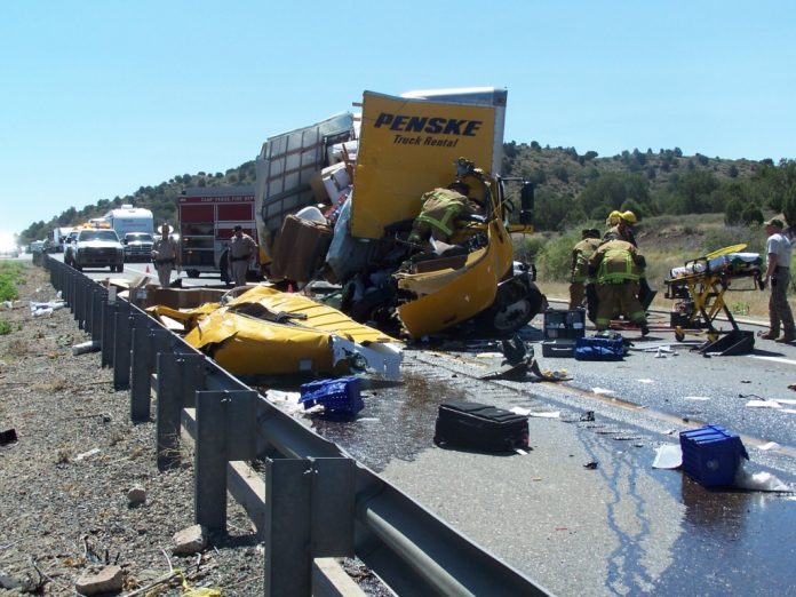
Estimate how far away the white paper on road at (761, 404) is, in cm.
826.6
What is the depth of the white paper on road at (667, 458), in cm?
615.2
